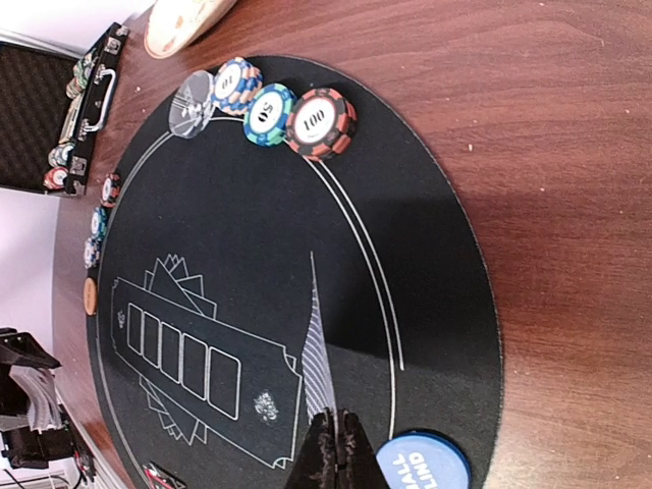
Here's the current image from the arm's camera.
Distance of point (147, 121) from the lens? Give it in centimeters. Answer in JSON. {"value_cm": 32.1}
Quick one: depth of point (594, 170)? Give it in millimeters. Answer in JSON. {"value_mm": 113}
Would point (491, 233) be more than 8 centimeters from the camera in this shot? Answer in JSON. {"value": true}
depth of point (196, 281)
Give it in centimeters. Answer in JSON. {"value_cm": 24.0}
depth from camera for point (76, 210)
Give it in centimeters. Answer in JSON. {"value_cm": 45.8}
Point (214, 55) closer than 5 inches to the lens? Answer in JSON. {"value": false}
